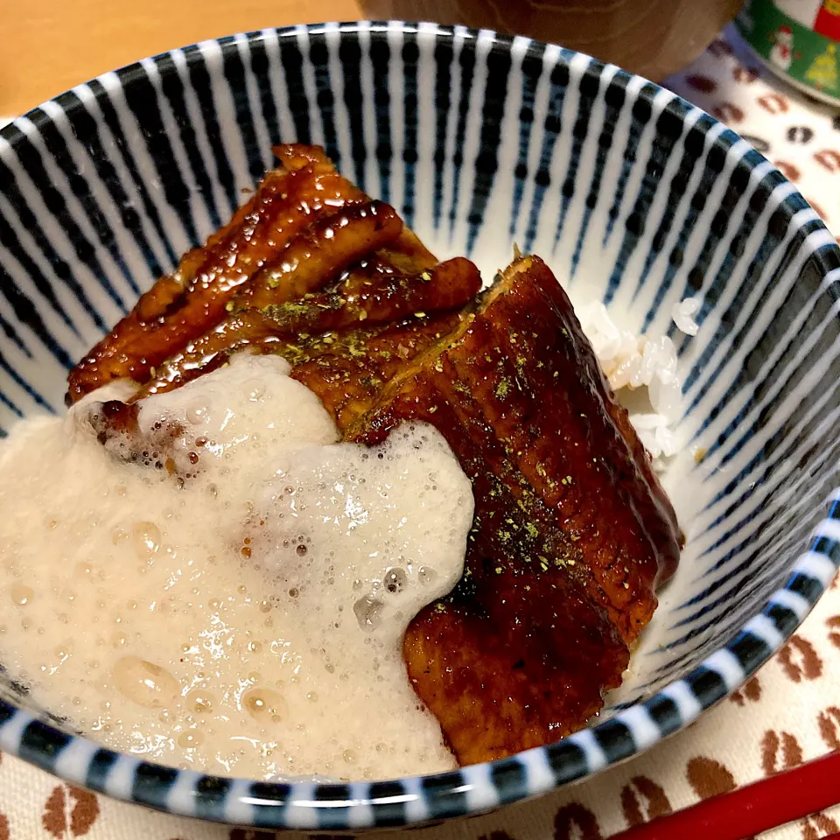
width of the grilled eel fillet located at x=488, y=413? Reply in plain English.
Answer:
Around 7.0 centimeters across.
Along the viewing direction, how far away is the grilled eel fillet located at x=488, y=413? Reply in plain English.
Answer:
I'd say 18.4 centimeters.
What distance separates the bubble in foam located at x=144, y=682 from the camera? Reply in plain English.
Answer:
The bubble in foam located at x=144, y=682 sits about 17.3 centimeters away.
